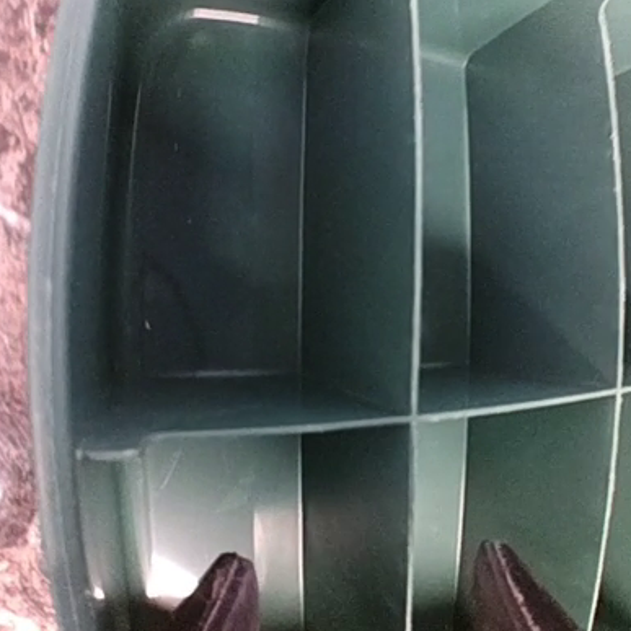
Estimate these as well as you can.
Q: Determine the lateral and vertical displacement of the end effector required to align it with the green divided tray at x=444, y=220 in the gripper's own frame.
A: The gripper should go 0.03 m to the right and 0.03 m up.
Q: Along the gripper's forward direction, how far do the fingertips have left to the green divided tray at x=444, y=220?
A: About 0.11 m.
